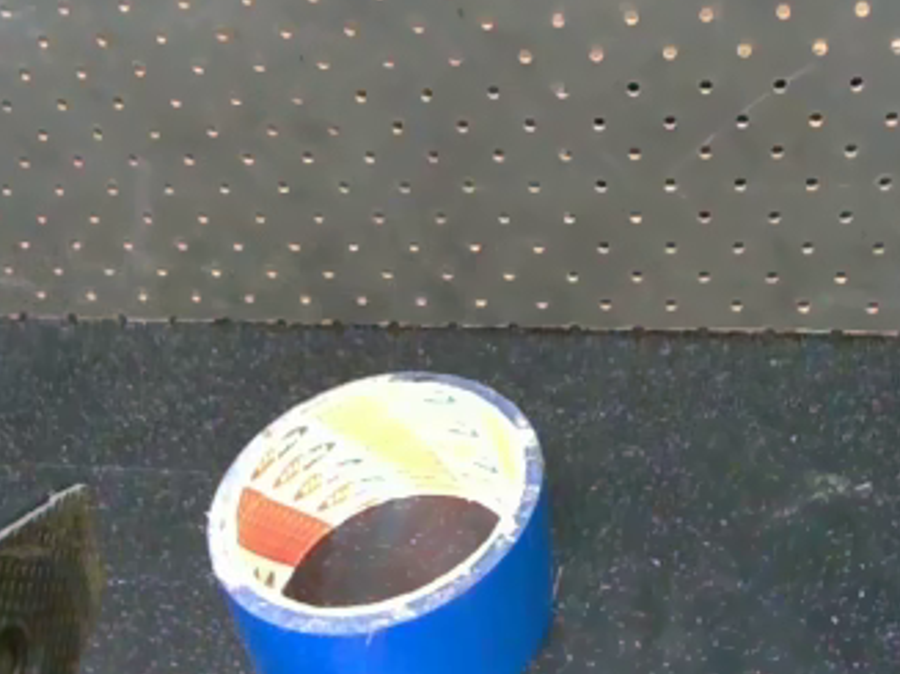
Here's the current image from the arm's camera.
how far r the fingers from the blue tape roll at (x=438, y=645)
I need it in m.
My estimate: 0.137 meters.
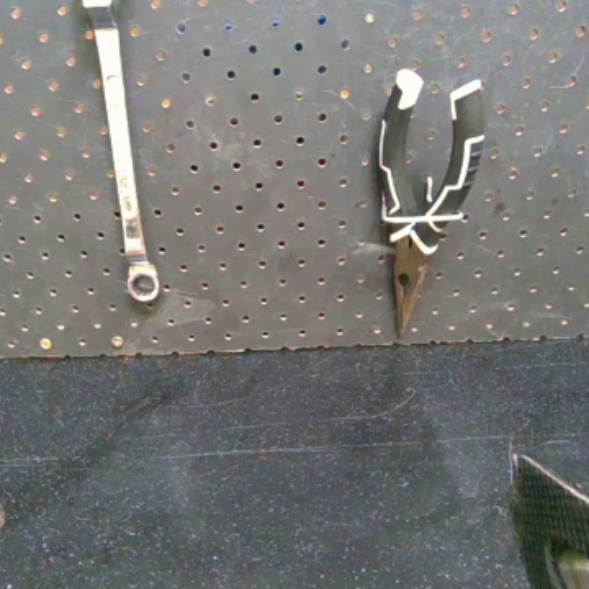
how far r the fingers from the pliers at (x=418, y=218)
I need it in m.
My estimate: 0.242 meters.
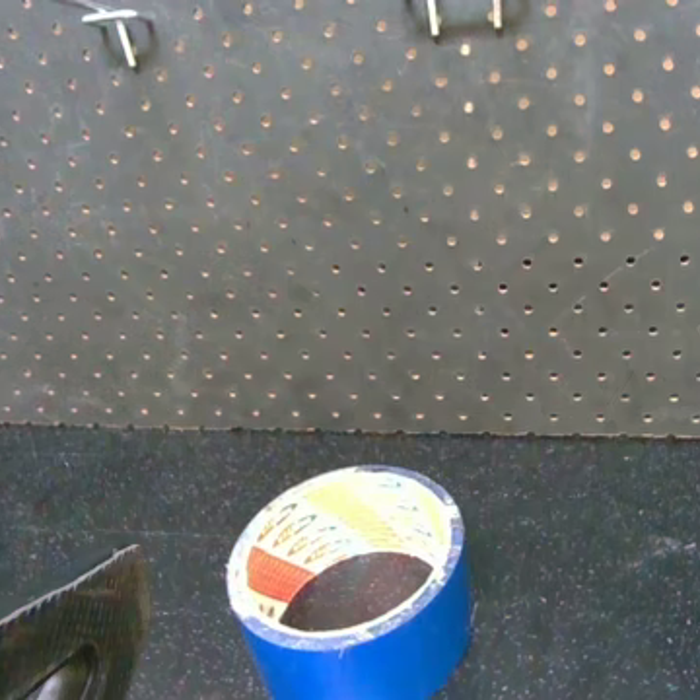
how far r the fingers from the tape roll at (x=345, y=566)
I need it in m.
My estimate: 0.208 meters.
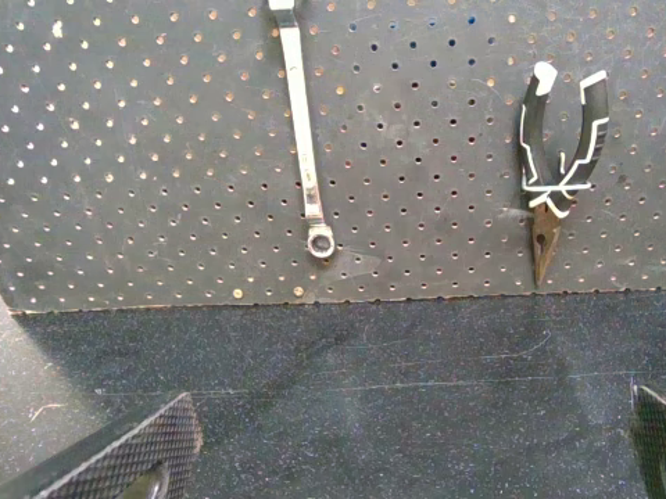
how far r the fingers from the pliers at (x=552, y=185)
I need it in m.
My estimate: 0.265 meters.
